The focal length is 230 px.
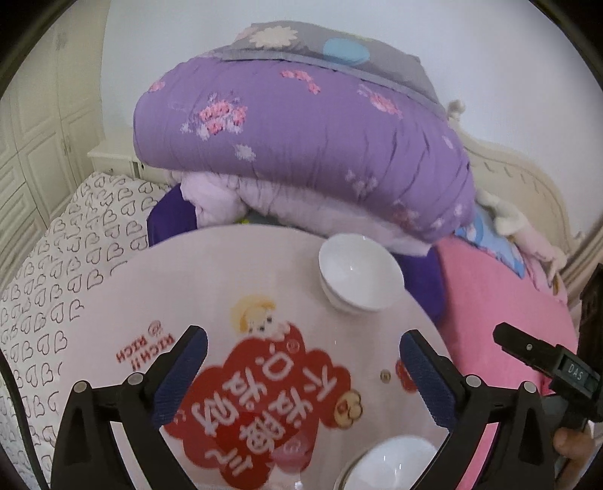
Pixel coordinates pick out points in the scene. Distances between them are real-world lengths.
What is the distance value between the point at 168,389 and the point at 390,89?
2.522 feet

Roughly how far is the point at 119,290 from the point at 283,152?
39.4cm

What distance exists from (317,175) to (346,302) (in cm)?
27.8

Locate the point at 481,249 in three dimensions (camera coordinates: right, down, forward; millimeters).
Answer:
(792, -48, 845)

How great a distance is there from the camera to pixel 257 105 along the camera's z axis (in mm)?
430

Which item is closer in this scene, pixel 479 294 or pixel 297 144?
pixel 297 144

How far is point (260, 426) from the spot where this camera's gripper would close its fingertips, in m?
0.196

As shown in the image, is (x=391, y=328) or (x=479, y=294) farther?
(x=479, y=294)

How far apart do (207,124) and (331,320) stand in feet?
1.511

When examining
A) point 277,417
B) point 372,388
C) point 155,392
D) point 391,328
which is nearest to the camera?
point 155,392

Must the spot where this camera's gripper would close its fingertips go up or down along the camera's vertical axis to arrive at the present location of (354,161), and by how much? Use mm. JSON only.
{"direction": "up", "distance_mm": 238}

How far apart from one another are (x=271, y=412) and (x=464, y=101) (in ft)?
4.045

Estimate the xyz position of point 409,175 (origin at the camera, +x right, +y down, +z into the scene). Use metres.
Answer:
(0.234, -0.186, 0.468)

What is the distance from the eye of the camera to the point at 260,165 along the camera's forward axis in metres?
0.469

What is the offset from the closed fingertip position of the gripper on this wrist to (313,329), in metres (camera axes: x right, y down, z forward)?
(0.016, 0.064, 0.202)

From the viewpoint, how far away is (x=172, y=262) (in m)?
0.343

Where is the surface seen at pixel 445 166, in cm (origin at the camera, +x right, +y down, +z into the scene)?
(34.1, -22.3, 46.9)

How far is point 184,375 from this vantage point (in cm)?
8.1

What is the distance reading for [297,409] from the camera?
0.255 metres

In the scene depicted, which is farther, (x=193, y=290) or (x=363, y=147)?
(x=363, y=147)

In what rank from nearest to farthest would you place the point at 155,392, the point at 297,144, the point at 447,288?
the point at 155,392
the point at 297,144
the point at 447,288

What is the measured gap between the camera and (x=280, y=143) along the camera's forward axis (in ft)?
1.456

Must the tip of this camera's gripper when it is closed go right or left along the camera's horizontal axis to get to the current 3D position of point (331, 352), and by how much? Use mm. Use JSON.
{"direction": "right", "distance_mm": 41}

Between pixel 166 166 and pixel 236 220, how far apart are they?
0.240m

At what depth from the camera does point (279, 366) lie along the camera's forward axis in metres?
0.287

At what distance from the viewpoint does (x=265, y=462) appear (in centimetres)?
20.2

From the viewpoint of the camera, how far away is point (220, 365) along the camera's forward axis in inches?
10.59
